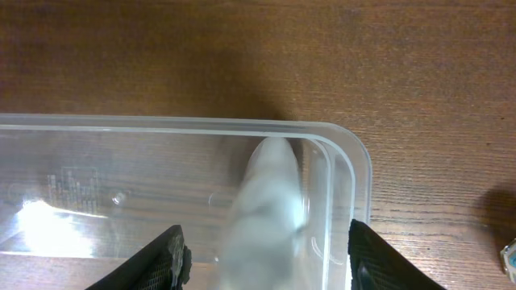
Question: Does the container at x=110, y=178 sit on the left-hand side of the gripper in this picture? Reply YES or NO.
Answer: YES.

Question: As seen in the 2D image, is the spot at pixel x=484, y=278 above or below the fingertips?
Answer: Below.

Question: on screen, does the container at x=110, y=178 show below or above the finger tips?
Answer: Above.

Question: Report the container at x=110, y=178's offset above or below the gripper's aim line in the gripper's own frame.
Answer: Down by 4.2 cm.

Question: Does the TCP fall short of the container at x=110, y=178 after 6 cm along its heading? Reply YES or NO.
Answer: YES.

